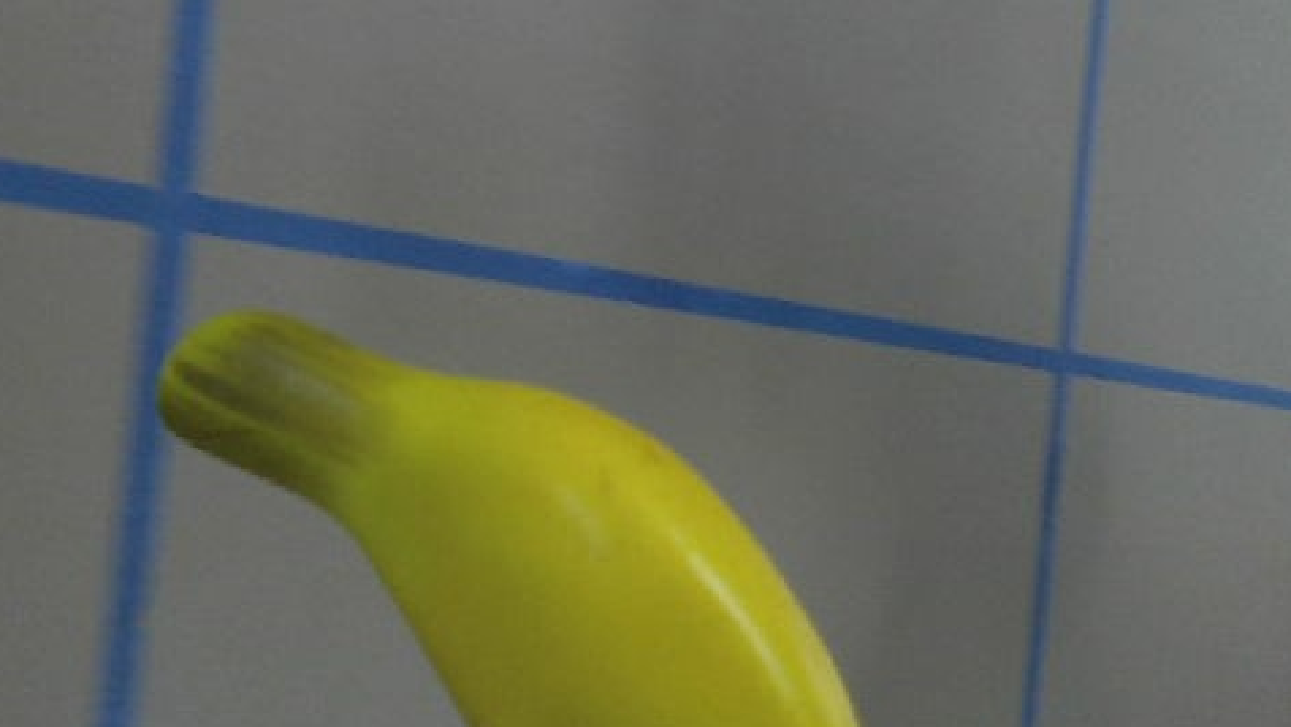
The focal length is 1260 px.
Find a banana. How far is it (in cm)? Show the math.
Location: (636, 668)
Opposite edges: (446, 685), (701, 478)
Span in the image = √((701 − 446)² + (685 − 478)²) = 328 px
Physical span ≈ 3.5 cm
Depth = focal length × physical span ÷ span in the image = 1260 × 3.5 ÷ 328 = 13.4 cm
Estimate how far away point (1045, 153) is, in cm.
54.4
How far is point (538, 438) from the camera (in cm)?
13.8
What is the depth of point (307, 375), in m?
0.145
